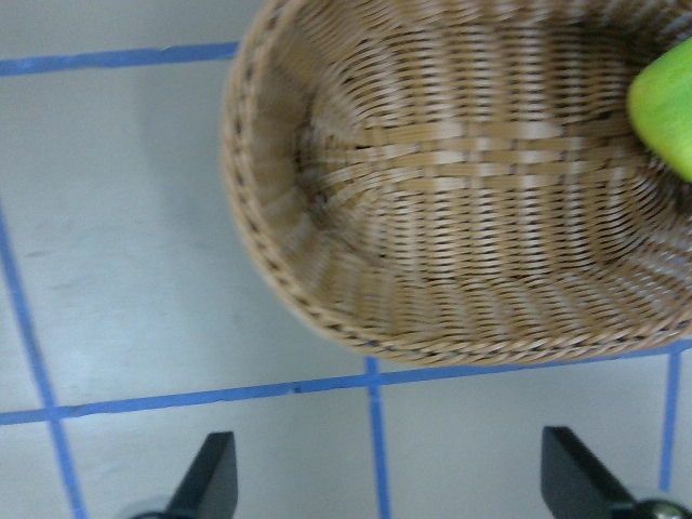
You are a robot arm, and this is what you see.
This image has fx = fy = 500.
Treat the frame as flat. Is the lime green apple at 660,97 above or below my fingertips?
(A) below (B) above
(B)
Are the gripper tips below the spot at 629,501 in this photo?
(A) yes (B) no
(B)
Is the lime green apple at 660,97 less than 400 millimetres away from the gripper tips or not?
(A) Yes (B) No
(A)
